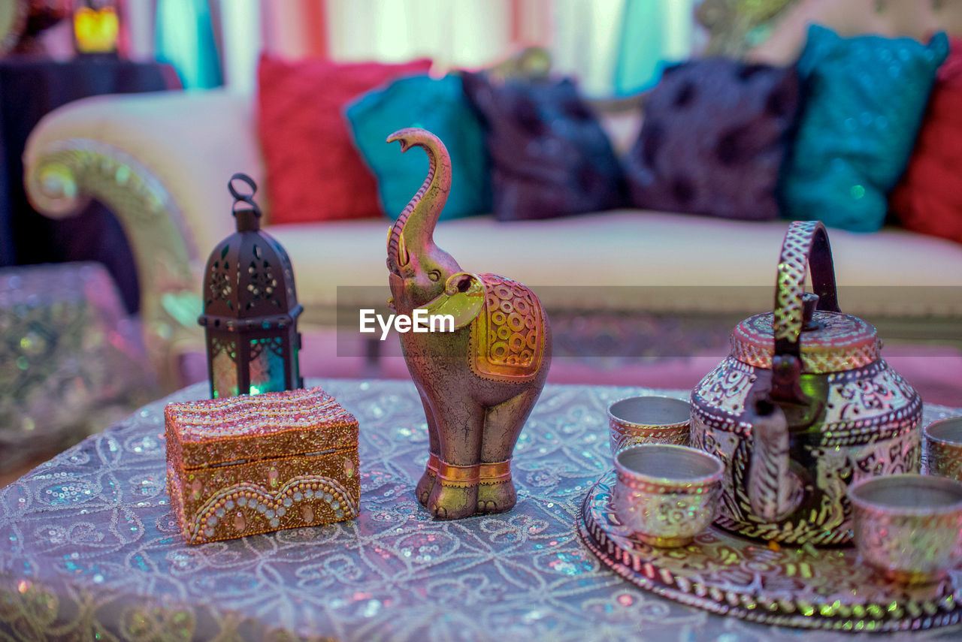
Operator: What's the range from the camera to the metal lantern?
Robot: 93.5 cm
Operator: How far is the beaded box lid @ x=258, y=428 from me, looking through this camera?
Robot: 80.8 cm
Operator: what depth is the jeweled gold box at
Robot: 80.4 cm
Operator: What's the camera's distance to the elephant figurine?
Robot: 79.4 cm
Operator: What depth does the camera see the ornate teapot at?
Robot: 72.5 cm
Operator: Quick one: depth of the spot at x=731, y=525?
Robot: 77.0 cm
